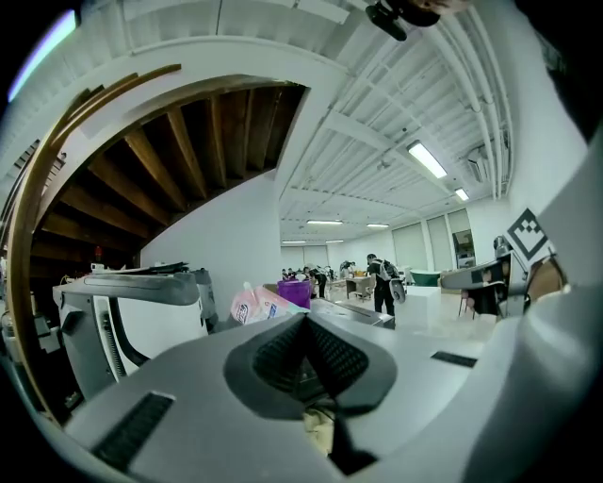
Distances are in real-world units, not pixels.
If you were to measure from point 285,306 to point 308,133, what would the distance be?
1.522 metres

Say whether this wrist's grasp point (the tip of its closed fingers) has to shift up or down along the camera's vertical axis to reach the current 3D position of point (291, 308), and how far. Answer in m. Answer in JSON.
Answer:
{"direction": "down", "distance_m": 0.160}

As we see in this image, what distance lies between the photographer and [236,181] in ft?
5.379

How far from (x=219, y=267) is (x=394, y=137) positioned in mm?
2729

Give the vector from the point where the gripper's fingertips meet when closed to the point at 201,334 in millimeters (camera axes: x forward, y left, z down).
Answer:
(359, 432, 336)

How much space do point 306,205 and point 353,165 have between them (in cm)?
156.5

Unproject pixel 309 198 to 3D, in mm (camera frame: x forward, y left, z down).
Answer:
(3050, -193, -989)

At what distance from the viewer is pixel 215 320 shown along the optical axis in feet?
3.678

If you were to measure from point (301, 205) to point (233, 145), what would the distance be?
235.7 centimetres

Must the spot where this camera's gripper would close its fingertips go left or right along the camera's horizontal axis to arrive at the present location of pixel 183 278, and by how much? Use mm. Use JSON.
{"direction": "left", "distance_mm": 522}

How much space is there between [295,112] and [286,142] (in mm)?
337

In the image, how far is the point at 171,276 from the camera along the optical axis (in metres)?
0.461

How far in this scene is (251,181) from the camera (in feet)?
5.790

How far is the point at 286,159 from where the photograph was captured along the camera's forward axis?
1573mm

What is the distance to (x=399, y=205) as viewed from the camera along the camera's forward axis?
3530 millimetres

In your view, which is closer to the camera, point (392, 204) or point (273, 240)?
point (273, 240)

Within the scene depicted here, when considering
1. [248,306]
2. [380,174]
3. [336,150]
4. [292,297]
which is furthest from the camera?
[380,174]

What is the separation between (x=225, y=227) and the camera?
1.586 metres

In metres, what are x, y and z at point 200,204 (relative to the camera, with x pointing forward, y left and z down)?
(1.444, 1.189, -0.462)

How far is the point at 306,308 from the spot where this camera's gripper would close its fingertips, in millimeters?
555

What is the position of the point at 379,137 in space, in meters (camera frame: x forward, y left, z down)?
(1.341, -0.942, -1.274)

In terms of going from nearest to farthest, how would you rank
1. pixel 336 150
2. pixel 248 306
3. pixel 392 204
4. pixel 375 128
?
pixel 248 306
pixel 375 128
pixel 336 150
pixel 392 204

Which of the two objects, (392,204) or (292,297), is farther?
(392,204)

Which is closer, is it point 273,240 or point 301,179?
point 273,240

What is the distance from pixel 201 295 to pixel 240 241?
838 mm

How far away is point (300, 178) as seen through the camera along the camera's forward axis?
7.801 feet

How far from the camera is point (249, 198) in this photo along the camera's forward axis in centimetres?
174.9
